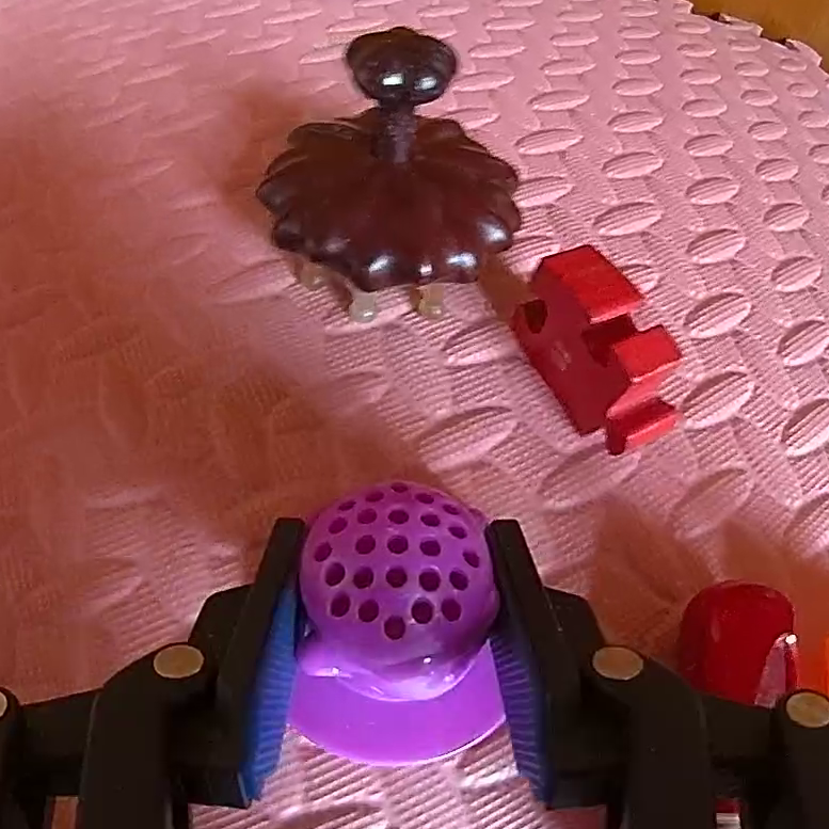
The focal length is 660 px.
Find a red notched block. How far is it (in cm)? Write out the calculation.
Location: (602, 366)
Opposite edges: (541, 261), (658, 436)
Size in pixels = sqrt((658 - 541)^2 + (436 - 261)^2) = 211 px
True size ≈ 4.7 cm
Distance = focal length * true size / size in pixels = 660 * 4.7 / 211 = 14.7 cm
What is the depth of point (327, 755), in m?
0.110
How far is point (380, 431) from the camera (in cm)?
15.3
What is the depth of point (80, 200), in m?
0.195
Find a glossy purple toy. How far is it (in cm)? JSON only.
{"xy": [395, 578], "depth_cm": 9.2}
